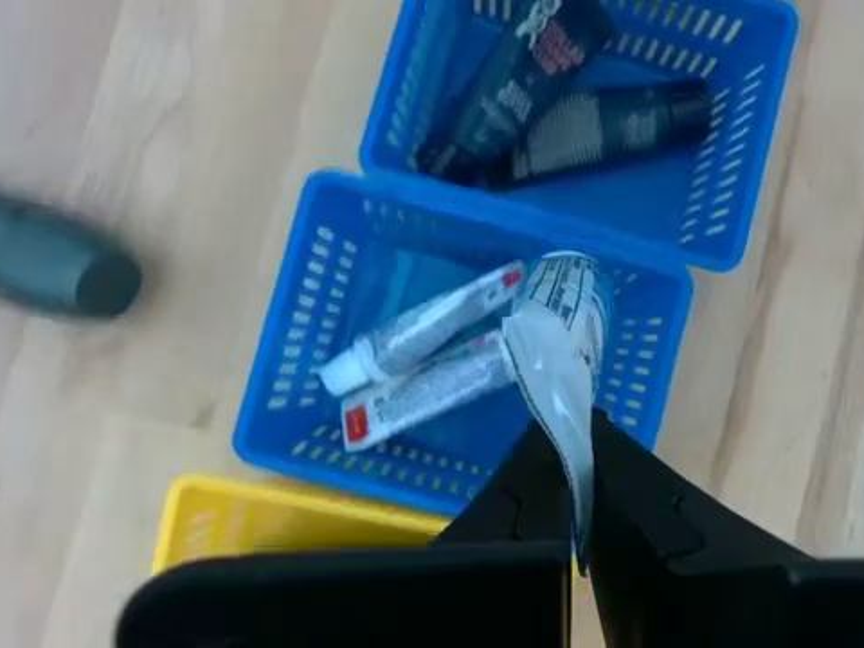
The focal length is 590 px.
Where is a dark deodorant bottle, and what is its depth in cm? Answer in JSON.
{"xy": [607, 126], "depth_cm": 26.1}
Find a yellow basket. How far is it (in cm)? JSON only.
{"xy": [231, 519], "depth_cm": 24.7}
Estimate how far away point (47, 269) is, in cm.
22.6
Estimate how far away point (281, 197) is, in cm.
27.4
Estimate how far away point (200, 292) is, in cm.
27.0
